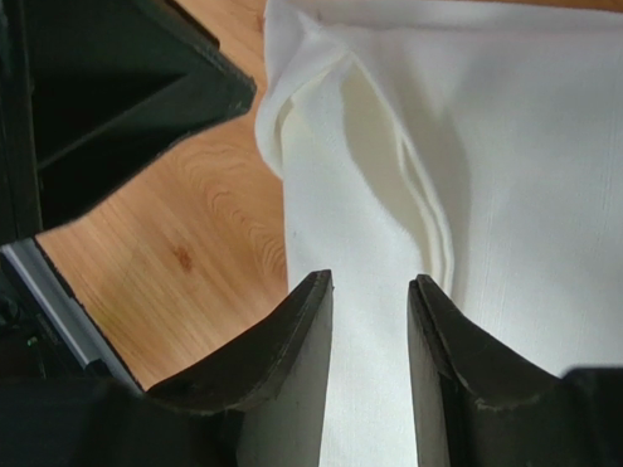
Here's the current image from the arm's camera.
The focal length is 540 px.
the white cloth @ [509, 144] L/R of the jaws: Right
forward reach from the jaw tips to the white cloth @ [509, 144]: 5.4cm
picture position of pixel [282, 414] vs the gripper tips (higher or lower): Lower
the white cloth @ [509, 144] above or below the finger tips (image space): Above
